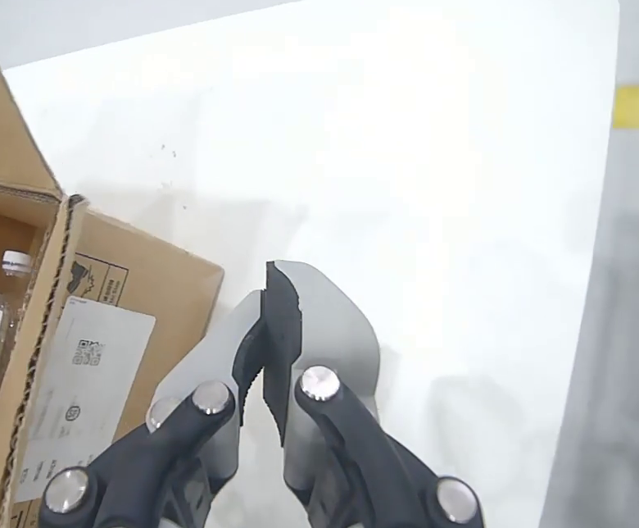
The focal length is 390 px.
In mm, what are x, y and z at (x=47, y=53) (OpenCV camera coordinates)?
(-1254, -978, 1693)

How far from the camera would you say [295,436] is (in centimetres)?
8.4

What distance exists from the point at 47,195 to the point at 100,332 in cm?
8.2

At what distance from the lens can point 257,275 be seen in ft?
1.067

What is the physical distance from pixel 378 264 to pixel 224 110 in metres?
0.225

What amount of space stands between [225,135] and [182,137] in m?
0.056

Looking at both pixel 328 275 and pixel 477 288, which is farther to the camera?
pixel 328 275

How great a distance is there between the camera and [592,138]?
266 millimetres

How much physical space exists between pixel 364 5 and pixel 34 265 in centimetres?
43.4

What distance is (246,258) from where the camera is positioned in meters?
0.334

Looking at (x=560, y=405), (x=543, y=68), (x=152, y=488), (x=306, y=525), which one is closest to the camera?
(x=152, y=488)

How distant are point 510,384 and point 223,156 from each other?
30.1cm

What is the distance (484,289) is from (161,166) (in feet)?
1.068

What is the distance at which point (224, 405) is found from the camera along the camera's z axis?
7.9cm

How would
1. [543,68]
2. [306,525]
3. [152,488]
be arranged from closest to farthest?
[152,488] < [306,525] < [543,68]

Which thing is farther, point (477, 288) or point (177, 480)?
point (477, 288)

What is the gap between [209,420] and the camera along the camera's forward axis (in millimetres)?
76

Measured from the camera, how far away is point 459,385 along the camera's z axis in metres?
0.253

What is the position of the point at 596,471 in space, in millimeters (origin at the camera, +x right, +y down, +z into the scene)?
(184, 137, 263)

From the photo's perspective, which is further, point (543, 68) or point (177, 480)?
point (543, 68)

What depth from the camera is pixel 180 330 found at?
11.24 inches

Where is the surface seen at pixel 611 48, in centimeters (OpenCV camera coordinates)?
(19.1, -14.1, 27.5)

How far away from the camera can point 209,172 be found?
0.374 meters
